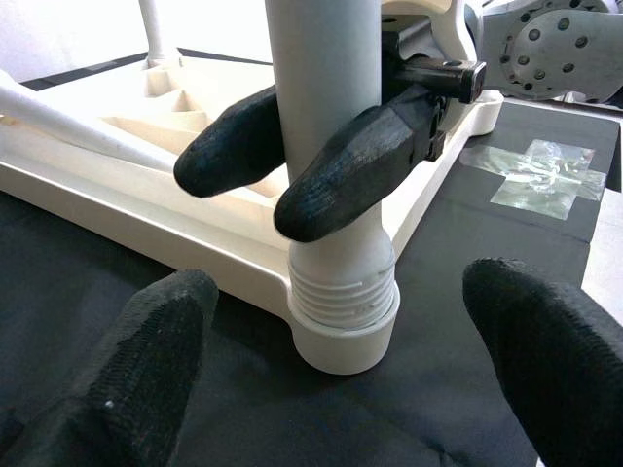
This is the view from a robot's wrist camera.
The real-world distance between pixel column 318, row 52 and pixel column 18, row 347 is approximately 24 centimetres.
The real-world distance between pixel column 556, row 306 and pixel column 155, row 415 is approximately 7 centimetres.
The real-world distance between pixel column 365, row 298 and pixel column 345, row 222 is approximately 8 centimetres.
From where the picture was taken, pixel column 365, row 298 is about 17 centimetres away.
